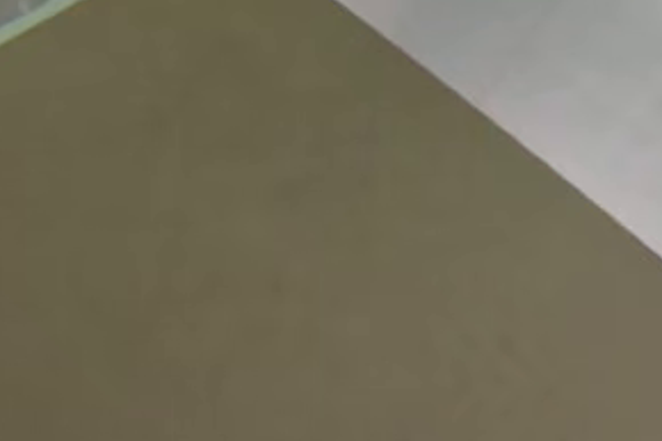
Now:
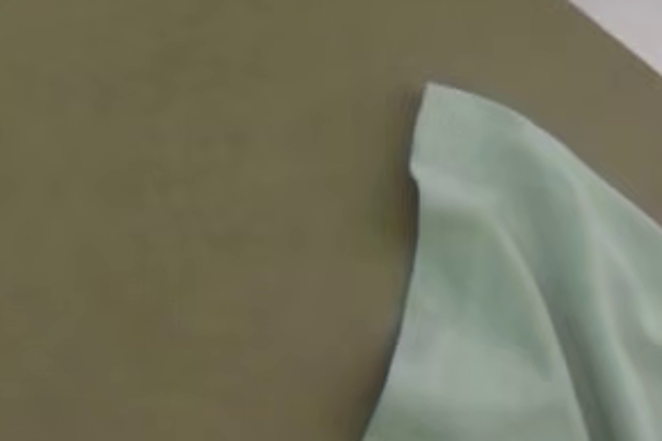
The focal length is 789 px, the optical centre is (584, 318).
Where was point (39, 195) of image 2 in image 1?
[28, 216]
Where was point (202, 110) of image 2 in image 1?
[187, 171]
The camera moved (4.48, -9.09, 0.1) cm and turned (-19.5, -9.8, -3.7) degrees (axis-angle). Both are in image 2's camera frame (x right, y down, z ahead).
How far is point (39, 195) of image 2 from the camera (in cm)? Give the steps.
Match in image 1: (28, 216)
Lens distortion: too large to triangulate
Depth by eye ≈ 25.1 cm
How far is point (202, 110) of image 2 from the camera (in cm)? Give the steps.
Match in image 1: (187, 171)
Lens distortion: too large to triangulate
Depth by eye ≈ 29.0 cm
